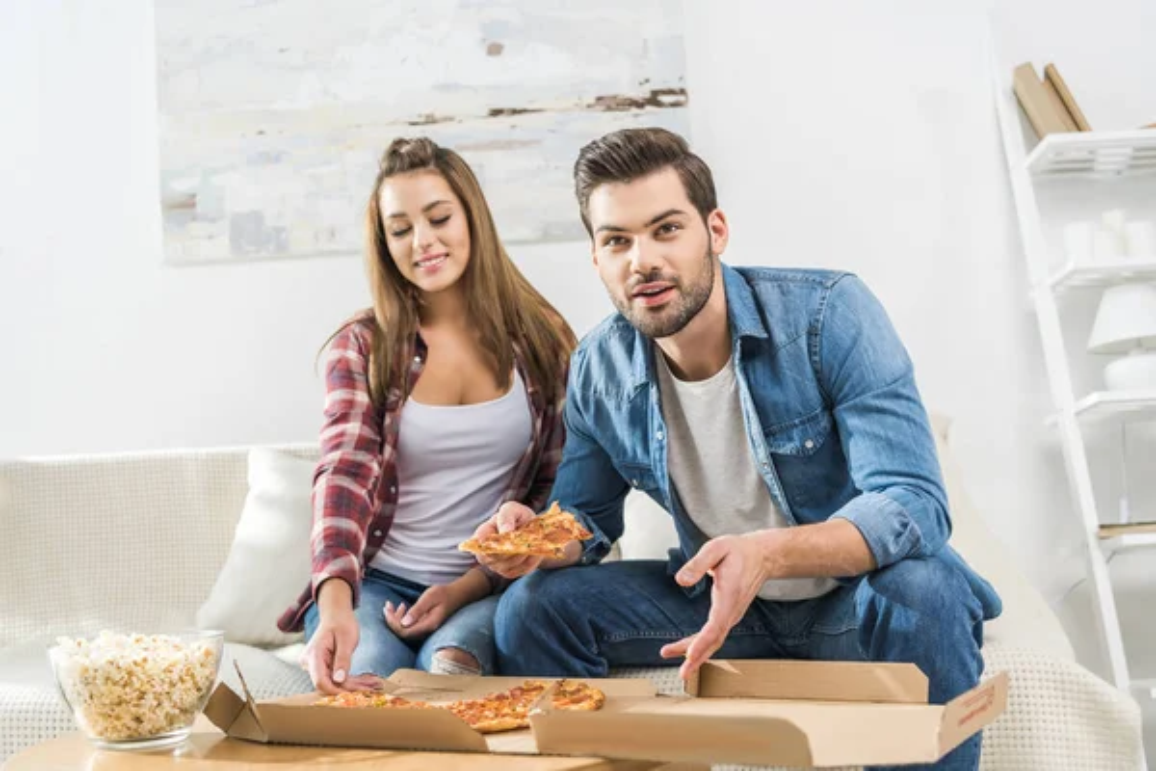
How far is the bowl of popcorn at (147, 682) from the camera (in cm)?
127.2
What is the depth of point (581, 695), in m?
1.317
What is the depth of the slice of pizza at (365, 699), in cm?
133.2
